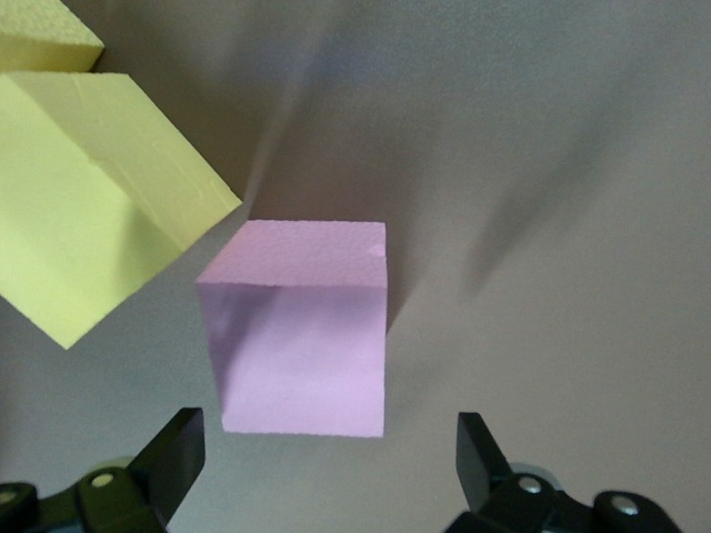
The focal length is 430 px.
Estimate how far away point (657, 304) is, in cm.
19.6
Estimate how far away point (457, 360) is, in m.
0.21
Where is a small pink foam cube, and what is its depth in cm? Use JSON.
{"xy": [300, 328], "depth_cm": 13.3}
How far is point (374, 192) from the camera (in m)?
0.18
